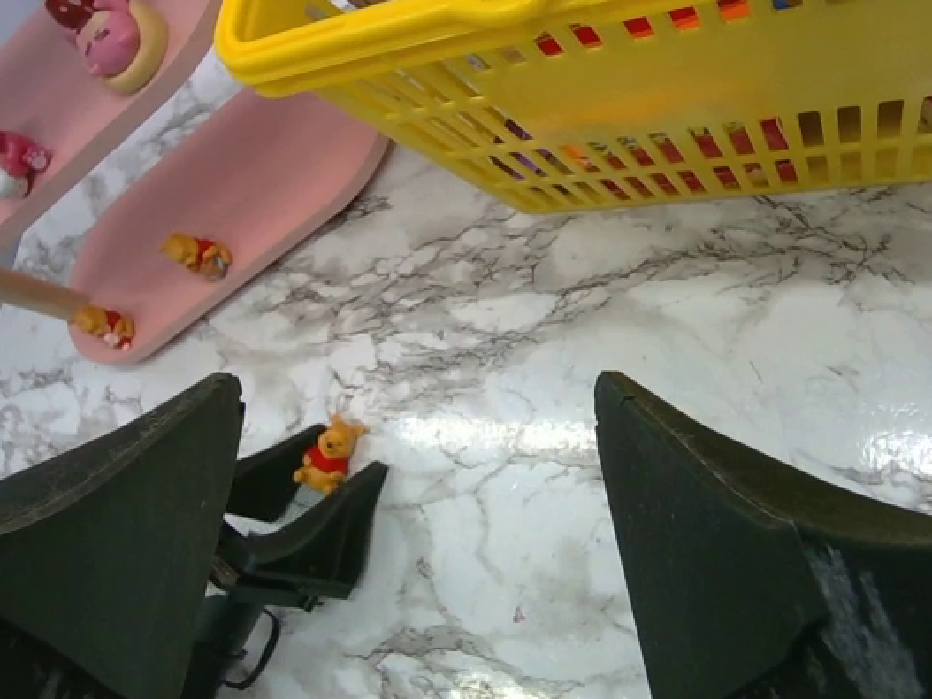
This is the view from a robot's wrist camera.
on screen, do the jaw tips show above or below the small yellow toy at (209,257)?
below

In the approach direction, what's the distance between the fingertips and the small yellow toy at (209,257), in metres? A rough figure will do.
0.30 metres

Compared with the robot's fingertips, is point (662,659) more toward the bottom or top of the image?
bottom

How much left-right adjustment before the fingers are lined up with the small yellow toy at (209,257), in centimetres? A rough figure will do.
18 centimetres left

